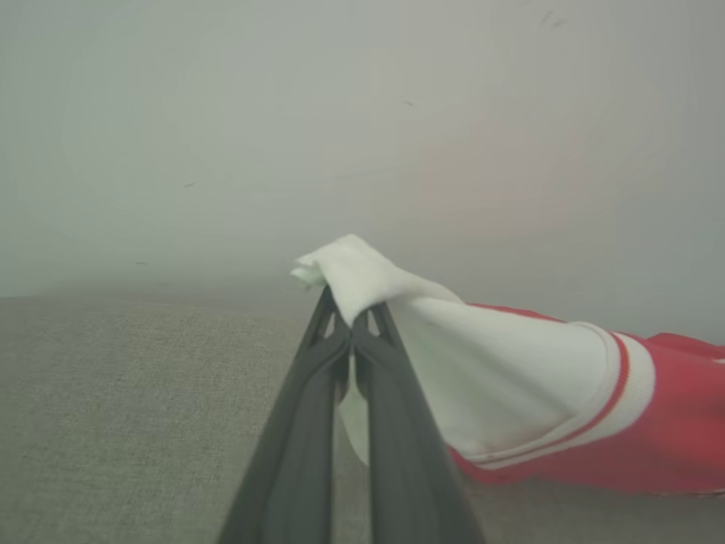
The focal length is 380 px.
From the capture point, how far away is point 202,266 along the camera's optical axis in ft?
1.462

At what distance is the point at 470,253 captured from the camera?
1.432ft

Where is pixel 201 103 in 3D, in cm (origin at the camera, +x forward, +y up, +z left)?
(34.9, 15.9, 15.2)

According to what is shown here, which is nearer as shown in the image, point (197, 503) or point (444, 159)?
point (197, 503)

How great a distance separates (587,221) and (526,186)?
89 millimetres

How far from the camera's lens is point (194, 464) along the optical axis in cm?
21.2

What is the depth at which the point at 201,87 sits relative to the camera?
0.341 metres

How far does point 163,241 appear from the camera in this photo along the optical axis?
429 mm

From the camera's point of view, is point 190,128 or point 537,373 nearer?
point 537,373

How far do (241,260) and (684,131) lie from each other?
0.496 m

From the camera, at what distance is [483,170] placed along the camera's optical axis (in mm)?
384

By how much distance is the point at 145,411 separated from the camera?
0.235 m

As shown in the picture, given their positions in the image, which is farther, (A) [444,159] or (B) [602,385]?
(A) [444,159]

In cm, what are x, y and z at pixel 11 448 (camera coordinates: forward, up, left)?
(20.1, -9.7, 19.2)

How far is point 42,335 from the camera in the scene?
277 mm

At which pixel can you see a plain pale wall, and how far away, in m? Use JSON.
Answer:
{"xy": [371, 113], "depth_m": 0.355}

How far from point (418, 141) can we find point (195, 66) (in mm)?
216

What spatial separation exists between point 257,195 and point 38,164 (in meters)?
0.226
